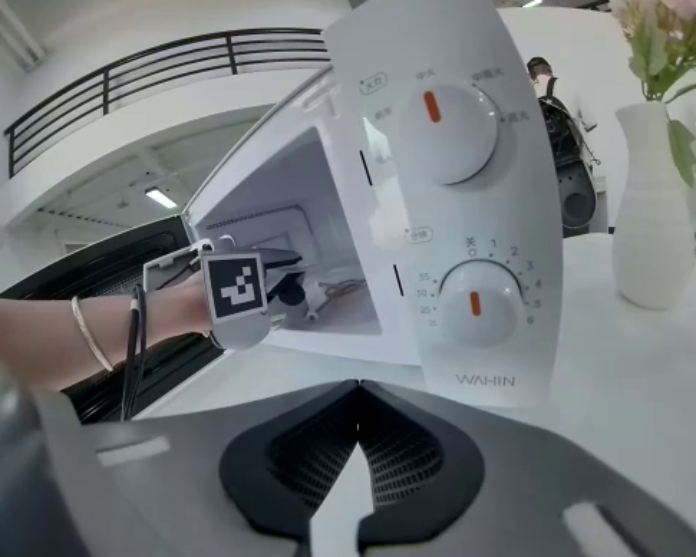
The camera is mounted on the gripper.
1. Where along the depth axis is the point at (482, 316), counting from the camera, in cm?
7.9cm from the camera.
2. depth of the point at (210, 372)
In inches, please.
Roughly 12.0in from the viewpoint.
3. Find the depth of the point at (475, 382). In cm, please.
About 11.2cm from the camera.
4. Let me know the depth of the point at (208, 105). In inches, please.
Looks like 63.6in.
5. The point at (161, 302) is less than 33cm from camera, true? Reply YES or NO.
YES.
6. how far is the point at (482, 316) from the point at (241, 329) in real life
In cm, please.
Estimated: 16.7cm.
